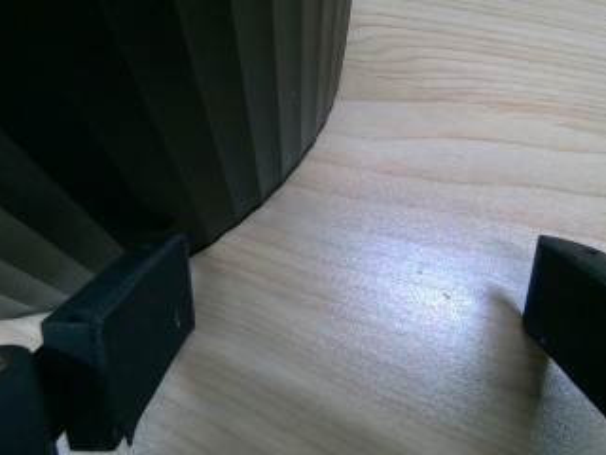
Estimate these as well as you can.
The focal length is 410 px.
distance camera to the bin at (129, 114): 61mm.
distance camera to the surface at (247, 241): 111mm.
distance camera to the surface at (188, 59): 61mm.
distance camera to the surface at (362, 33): 150mm.
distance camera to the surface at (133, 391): 66mm.
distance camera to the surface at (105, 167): 66mm.
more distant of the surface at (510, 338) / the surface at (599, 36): The surface at (599, 36).
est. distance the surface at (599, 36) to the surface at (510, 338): 124mm.
